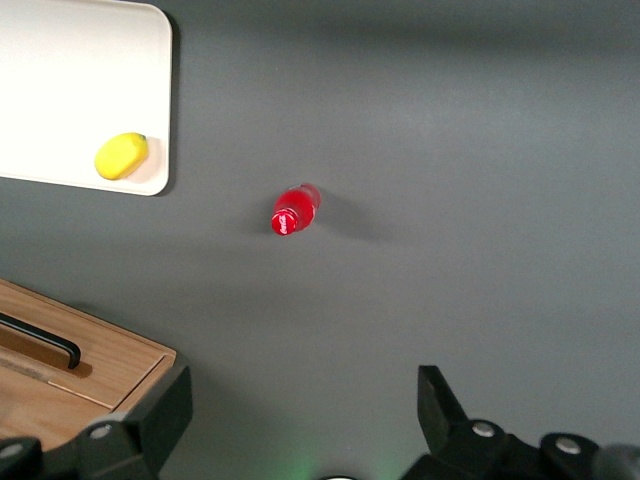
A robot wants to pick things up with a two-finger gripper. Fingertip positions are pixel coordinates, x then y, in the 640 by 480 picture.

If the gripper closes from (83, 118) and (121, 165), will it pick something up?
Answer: No

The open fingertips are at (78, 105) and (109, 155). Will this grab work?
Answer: No

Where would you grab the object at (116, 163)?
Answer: [[107, 131], [143, 179]]

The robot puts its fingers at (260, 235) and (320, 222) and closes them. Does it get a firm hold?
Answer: Yes

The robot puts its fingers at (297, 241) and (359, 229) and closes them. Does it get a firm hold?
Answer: No

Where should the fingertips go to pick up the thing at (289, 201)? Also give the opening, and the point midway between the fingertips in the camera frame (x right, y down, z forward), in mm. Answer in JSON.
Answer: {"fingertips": [[272, 198], [312, 227]], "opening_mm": 56, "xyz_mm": [-37, -32, 447]}

